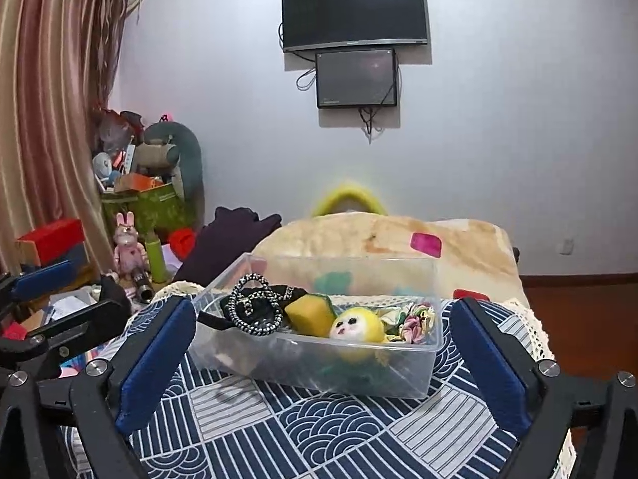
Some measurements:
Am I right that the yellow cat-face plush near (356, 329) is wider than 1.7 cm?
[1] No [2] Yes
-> [2] Yes
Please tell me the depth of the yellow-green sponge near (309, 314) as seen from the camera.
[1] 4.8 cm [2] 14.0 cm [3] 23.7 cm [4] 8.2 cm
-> [3] 23.7 cm
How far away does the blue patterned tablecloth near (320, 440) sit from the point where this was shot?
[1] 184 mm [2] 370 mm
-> [1] 184 mm
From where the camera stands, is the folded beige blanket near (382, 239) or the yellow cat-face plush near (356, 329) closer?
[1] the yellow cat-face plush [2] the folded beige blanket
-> [1] the yellow cat-face plush
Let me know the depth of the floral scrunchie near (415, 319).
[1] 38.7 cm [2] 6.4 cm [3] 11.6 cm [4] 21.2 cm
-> [4] 21.2 cm
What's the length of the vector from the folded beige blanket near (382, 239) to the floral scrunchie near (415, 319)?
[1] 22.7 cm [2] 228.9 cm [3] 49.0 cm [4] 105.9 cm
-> [3] 49.0 cm
